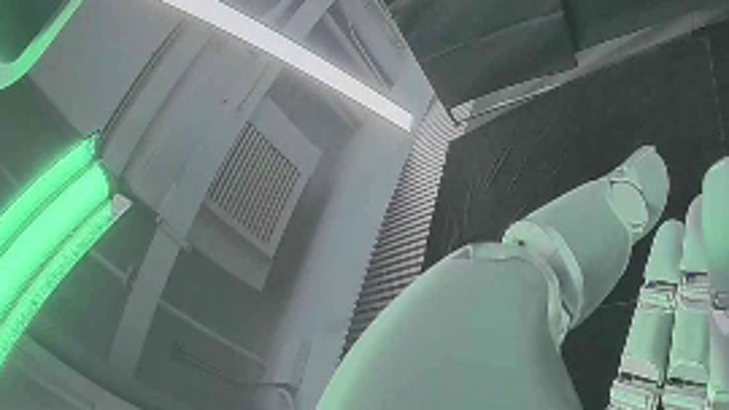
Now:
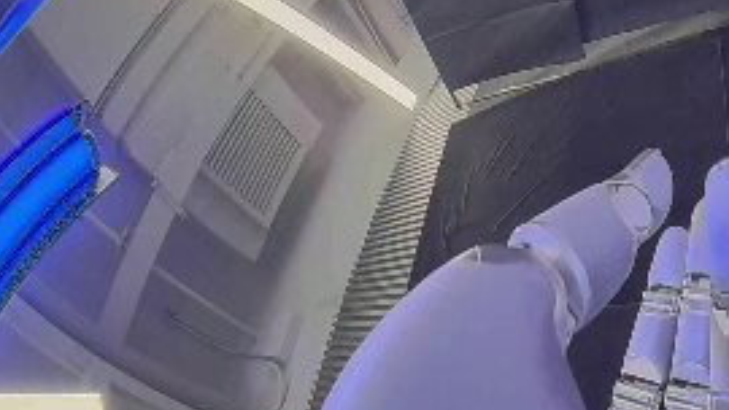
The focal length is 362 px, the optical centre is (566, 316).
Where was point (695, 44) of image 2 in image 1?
[684, 44]
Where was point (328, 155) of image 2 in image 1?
[328, 181]
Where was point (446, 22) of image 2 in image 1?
[440, 42]
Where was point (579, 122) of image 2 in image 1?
[575, 130]
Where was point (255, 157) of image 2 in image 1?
[256, 188]
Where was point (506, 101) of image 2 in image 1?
[502, 114]
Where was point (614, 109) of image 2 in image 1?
[608, 114]
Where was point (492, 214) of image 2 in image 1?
[494, 227]
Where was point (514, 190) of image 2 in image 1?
[515, 200]
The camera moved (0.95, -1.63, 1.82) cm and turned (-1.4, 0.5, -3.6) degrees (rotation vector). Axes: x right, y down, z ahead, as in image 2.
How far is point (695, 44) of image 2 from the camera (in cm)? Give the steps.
In image 1: (684, 44)
Lens distortion: too large to triangulate
Estimated depth ≈ 99.2 cm
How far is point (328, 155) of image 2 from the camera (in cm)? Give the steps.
In image 1: (328, 181)
Lens distortion: too large to triangulate
Estimated depth ≈ 185.6 cm
